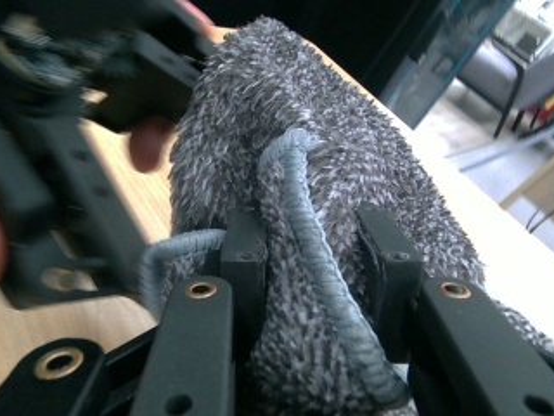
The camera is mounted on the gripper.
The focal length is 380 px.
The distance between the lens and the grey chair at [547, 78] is 281.7 centimetres.
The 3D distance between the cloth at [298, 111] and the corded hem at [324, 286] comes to 5.5 centimetres.
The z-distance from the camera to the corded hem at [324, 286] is 7.4 centimetres.
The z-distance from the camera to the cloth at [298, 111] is 10.8 centimetres.
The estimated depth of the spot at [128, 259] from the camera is 9.6 centimetres.
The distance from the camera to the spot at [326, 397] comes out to 6.8 centimetres.
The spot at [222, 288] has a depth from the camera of 6.9 centimetres.
